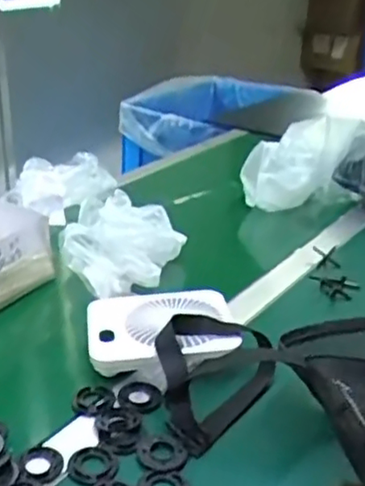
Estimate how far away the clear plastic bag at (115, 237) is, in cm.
90.8
